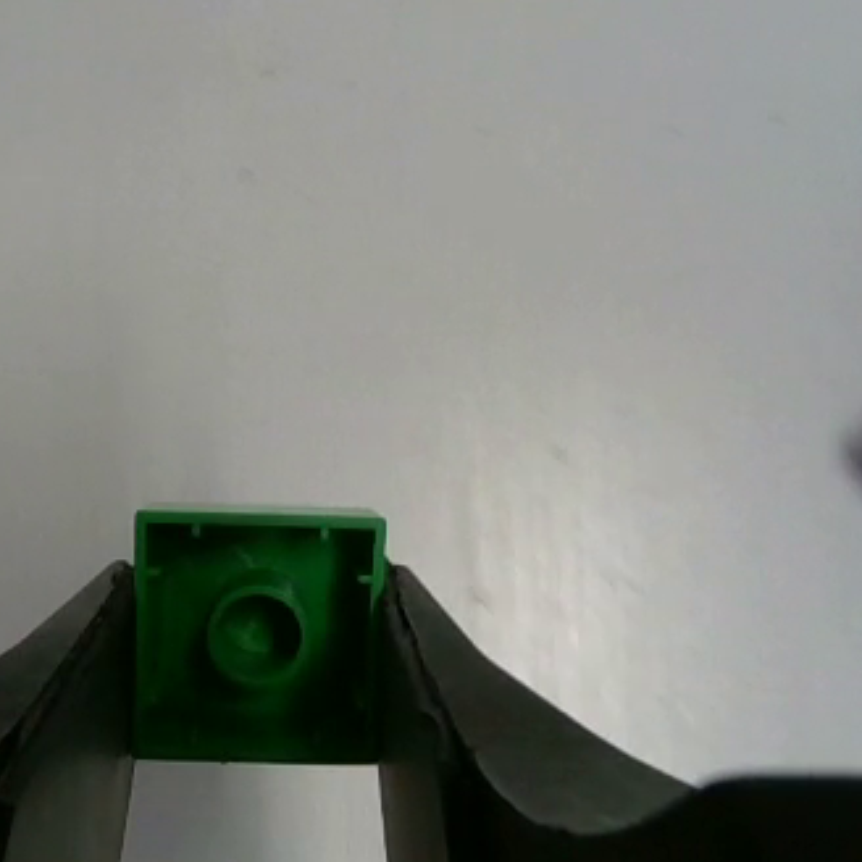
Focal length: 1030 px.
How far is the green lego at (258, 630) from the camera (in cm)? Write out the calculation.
Actual size ~ 3.1 cm
Edges: (255, 761), (261, 512)
Apparent size = sqrt((261 - 255)**2 + (761 - 512)**2) = 249 px
Depth = focal length * actual size / apparent size = 1030 * 3.1 / 249 = 12.8 cm
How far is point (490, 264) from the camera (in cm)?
30.0
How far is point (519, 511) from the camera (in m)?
0.29
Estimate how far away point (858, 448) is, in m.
0.29
